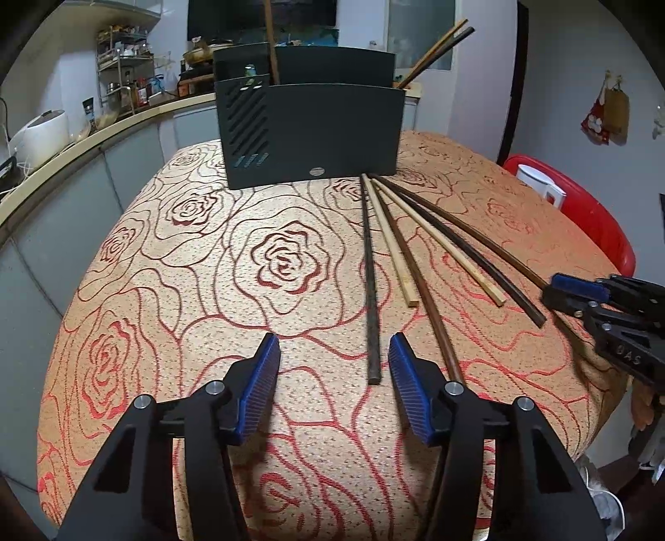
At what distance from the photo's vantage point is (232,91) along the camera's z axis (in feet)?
0.619

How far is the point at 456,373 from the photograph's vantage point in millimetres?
114

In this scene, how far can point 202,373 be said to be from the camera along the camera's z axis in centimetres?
11.4

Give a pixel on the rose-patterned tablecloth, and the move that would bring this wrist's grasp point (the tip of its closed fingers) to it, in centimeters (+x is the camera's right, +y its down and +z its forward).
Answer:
(187,291), offset (-9.7, -2.4, 2.3)

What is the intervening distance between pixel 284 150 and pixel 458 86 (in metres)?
0.894

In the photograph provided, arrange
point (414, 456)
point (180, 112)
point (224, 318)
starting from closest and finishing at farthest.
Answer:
point (414, 456) < point (224, 318) < point (180, 112)

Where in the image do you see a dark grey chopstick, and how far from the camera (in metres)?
[370,271], 0.170 metres

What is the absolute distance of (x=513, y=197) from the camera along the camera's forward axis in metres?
0.305

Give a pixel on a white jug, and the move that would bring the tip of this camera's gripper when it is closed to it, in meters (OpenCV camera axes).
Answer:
(540, 187), offset (0.610, -0.293, 0.399)

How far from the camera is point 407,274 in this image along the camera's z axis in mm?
170

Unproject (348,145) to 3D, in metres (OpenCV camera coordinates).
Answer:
(0.019, -0.148, 0.263)

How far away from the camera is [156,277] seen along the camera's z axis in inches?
6.36

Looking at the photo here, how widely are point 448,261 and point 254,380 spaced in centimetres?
16.2

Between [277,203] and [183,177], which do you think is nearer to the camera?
[277,203]

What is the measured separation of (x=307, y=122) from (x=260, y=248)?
150mm

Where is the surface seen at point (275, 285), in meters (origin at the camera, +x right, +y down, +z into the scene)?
(-0.036, 0.006, 0.161)

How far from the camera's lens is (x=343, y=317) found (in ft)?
0.473

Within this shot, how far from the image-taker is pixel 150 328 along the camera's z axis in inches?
5.10

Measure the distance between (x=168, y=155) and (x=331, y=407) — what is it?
1.271 meters

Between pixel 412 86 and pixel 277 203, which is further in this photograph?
pixel 412 86

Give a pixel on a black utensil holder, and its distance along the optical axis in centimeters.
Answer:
(312,133), 24.4 centimeters

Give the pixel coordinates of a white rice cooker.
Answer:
[42, 133]

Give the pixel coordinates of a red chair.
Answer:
[590,221]
